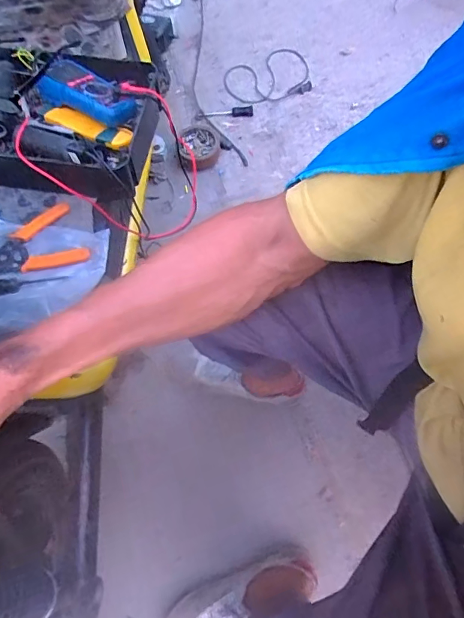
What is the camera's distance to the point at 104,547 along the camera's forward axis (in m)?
0.807

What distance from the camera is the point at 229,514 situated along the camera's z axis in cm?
85.0

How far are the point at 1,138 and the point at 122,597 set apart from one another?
0.765 metres

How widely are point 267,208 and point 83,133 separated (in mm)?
366

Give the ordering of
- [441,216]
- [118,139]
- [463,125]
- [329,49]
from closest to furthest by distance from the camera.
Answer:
[463,125] < [441,216] < [118,139] < [329,49]

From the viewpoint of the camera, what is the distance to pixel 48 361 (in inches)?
13.56

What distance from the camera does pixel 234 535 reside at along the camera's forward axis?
2.771ft

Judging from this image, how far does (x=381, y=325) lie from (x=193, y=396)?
474 mm

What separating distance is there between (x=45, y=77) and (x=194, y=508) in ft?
2.452

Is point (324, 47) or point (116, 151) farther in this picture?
point (324, 47)

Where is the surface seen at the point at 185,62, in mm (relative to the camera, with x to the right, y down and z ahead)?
(-125, -671, 1150)

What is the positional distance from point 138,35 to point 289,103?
502 mm

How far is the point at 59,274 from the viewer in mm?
600

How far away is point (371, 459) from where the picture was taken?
0.853 metres

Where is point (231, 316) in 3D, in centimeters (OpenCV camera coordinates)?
(0.0, 0.5, 40.6)

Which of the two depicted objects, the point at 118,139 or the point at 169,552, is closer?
the point at 118,139

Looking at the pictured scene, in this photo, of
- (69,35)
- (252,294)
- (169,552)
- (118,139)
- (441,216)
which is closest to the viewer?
(441,216)

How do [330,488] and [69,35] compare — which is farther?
[330,488]

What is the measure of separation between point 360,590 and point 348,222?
341mm

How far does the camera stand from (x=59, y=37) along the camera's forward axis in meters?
0.692

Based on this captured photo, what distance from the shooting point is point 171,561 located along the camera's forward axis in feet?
2.701

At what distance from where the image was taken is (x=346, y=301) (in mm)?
477

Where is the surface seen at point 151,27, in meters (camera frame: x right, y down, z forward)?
(-0.210, -0.737, 1.101)
